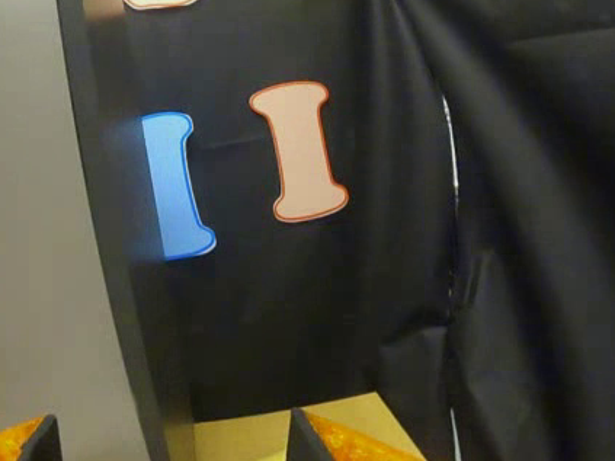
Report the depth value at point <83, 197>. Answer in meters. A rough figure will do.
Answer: Close to 0.24 meters.
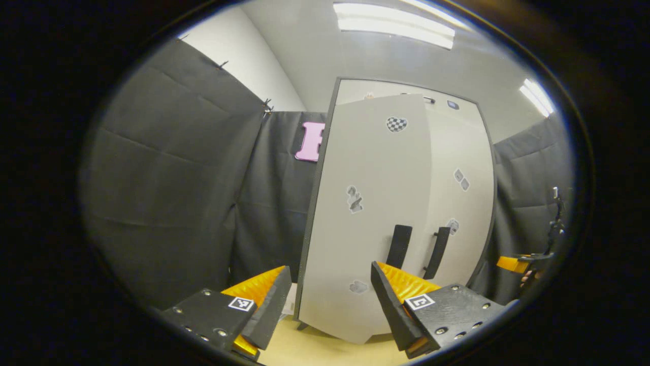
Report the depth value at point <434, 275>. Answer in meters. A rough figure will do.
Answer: Close to 0.26 meters.
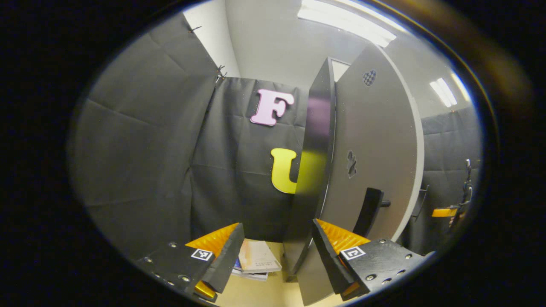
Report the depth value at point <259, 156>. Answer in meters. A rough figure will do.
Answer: Close to 0.93 meters.
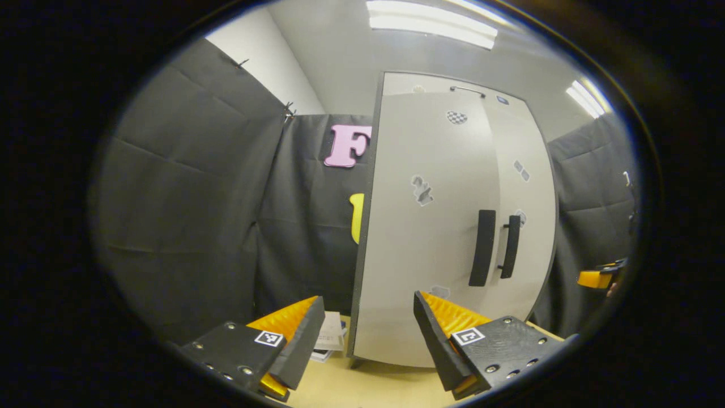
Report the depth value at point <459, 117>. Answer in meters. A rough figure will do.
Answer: Close to 0.31 meters.
